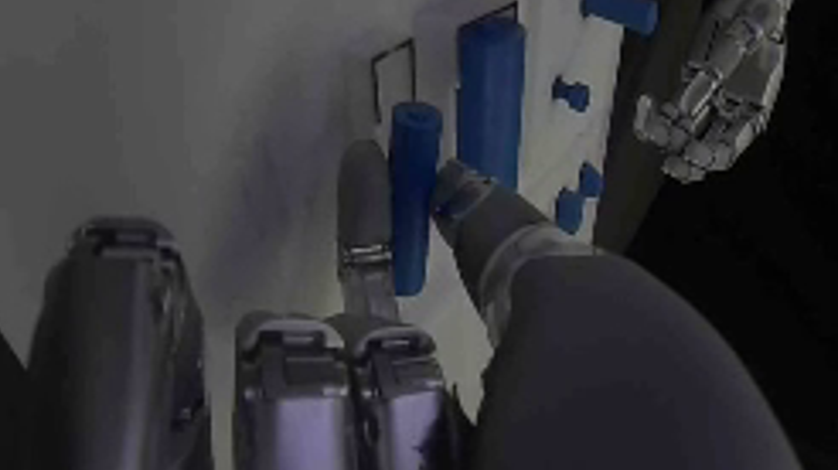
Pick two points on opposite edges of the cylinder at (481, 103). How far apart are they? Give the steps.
Real span ≈ 2.6 cm
Edge pixels: (458, 103), (522, 103)
Span in pixels = 522 − 458 = 64 px
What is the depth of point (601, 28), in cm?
32.0
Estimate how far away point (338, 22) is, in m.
0.140
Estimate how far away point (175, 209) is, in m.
0.115
